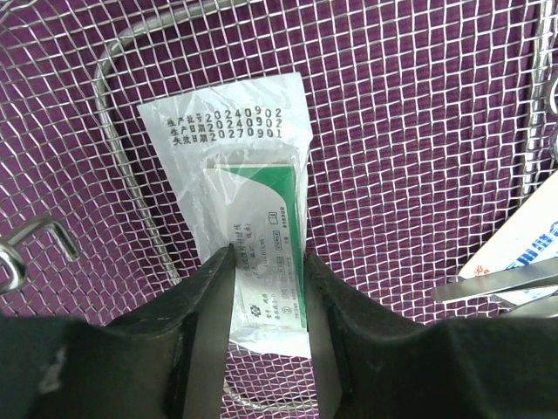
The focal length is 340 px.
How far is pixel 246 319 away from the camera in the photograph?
6.10 inches

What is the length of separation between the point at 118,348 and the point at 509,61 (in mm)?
141

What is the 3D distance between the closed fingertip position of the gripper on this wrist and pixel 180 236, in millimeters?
39

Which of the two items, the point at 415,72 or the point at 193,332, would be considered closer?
the point at 193,332

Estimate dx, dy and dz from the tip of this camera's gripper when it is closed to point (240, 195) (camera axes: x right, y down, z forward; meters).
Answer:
(-0.010, -0.025, -0.026)

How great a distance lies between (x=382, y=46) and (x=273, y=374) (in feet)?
0.564

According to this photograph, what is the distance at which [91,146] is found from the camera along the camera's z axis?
0.131 m

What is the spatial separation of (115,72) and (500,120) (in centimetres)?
13.9

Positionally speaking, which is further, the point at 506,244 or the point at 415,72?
the point at 506,244

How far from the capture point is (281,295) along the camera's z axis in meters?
0.144

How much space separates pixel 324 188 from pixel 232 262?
1.87 inches

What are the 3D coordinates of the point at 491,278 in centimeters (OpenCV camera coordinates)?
(9.7, 3.0, 15.0)

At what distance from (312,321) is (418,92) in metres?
0.088

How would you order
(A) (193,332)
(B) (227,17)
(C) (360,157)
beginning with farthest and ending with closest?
(C) (360,157)
(B) (227,17)
(A) (193,332)

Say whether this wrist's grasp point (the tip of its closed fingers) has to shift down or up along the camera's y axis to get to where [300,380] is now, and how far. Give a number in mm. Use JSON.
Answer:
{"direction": "down", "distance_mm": 78}

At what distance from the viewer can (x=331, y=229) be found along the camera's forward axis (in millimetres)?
148

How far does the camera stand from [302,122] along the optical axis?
0.386 ft

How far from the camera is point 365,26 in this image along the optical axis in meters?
0.111

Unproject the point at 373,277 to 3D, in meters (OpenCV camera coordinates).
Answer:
(0.047, 0.031, 0.160)

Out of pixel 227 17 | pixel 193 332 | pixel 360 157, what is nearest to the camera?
pixel 193 332

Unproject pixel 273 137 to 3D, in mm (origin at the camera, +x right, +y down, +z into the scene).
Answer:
(0, -25, 117)

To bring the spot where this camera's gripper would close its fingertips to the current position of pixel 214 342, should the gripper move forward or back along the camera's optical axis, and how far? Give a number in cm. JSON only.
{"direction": "back", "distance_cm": 4.9}

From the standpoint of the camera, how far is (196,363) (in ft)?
0.254

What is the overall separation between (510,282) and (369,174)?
80 millimetres

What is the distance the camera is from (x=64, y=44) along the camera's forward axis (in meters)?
0.114

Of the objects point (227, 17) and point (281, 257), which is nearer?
point (227, 17)

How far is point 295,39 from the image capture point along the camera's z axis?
0.371ft
